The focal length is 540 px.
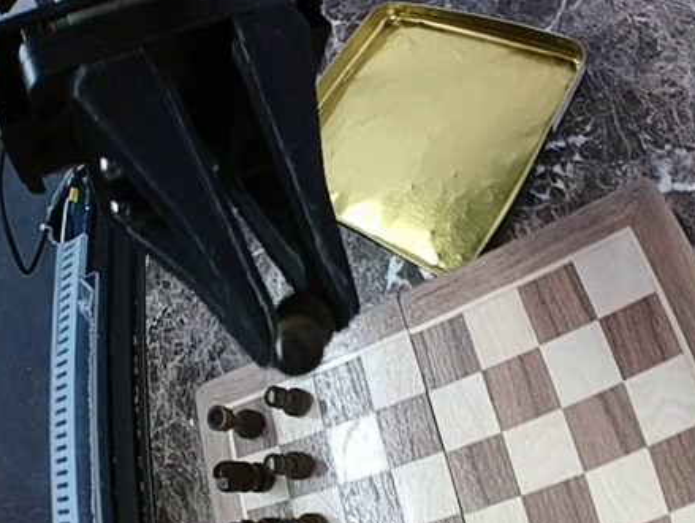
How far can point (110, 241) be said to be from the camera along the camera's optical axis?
45.7 cm

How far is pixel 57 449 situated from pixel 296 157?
402 millimetres

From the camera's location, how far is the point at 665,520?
181 mm

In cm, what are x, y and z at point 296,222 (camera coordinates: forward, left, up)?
(12.6, 1.2, 0.9)

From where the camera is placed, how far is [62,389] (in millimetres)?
418

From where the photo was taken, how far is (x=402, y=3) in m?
0.381

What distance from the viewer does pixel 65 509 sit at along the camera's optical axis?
0.368m

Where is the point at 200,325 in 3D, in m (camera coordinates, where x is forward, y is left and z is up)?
(0.373, 0.104, -0.045)

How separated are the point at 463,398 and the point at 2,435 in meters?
0.454

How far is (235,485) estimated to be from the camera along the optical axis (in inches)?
9.87

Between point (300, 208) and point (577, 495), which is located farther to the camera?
point (577, 495)

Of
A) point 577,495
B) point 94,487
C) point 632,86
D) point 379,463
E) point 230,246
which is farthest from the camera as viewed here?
point 94,487

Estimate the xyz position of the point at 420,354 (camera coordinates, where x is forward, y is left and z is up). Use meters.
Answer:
(0.264, -0.036, -0.045)

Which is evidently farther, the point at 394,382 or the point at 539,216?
the point at 539,216

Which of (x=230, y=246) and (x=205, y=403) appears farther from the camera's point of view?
(x=205, y=403)

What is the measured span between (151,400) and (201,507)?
0.305ft

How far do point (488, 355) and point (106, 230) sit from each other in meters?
0.367

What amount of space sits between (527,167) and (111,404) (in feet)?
1.134

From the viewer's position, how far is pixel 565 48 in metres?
0.308

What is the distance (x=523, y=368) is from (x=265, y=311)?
6.26 inches

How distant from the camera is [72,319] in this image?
1.458 feet

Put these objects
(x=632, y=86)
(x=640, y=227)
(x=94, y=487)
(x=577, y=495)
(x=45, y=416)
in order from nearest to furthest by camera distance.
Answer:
(x=577, y=495) < (x=640, y=227) < (x=632, y=86) < (x=94, y=487) < (x=45, y=416)

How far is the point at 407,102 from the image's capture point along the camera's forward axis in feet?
1.168
